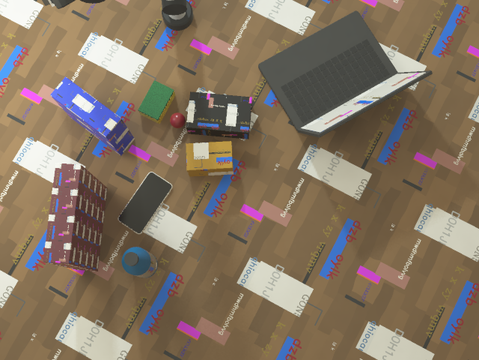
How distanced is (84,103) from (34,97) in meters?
0.274

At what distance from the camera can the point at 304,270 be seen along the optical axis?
1.635 meters

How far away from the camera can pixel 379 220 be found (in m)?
1.657

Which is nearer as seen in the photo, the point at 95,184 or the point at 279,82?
the point at 95,184

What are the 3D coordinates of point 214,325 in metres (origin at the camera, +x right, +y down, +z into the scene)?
(-0.061, 0.355, 1.612)

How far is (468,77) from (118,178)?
0.946m

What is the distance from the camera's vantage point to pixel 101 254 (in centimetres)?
164.8

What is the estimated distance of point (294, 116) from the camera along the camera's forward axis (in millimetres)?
1699

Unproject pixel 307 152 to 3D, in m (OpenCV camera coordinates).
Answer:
(0.175, -0.070, 1.692)

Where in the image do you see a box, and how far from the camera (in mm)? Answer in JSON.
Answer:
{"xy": [75, 219], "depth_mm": 1396}

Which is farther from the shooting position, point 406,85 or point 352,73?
point 352,73

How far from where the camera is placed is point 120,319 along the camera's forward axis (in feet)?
5.304

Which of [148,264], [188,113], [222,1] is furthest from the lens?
[222,1]

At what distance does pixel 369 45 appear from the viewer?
1.734 meters

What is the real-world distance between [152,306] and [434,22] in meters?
1.041

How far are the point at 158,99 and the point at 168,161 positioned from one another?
0.160m

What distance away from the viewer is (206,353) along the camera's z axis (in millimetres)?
1599

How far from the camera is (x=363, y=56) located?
1728mm
